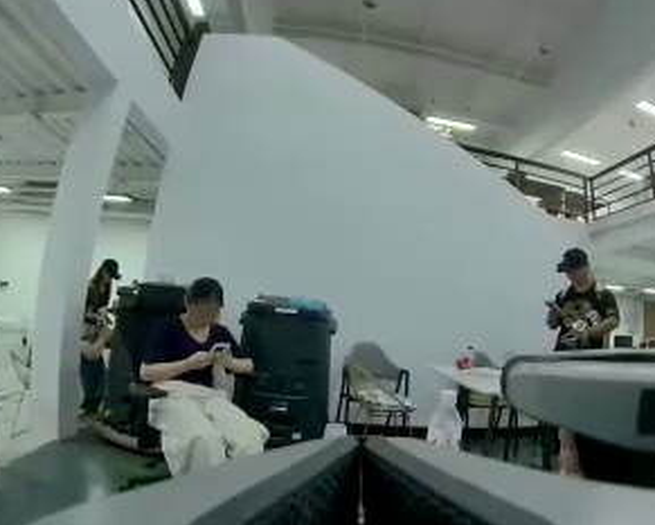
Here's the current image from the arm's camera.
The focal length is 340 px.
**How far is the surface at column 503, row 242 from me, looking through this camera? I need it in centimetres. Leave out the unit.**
299

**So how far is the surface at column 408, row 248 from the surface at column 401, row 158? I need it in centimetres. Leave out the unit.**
84

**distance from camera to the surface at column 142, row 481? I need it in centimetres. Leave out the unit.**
134

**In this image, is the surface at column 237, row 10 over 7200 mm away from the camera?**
No.

